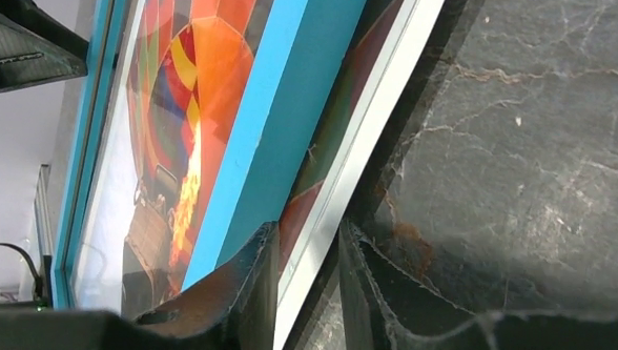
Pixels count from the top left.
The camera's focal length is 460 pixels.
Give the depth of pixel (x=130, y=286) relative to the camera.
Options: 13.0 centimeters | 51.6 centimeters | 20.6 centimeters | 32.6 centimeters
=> 32.6 centimeters
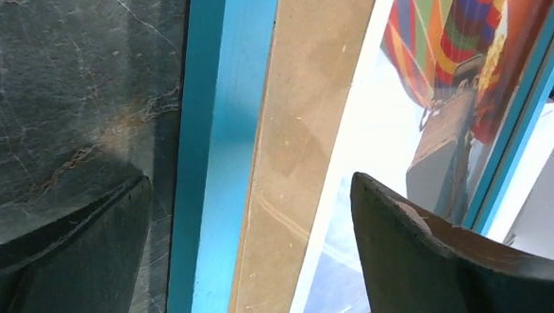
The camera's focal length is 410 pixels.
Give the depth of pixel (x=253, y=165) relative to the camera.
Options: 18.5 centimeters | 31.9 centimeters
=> 18.5 centimeters
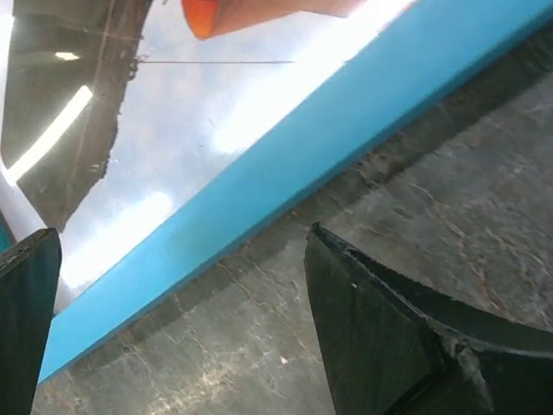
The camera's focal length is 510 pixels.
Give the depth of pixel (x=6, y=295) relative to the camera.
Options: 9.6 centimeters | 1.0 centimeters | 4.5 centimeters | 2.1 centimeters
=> 9.6 centimeters
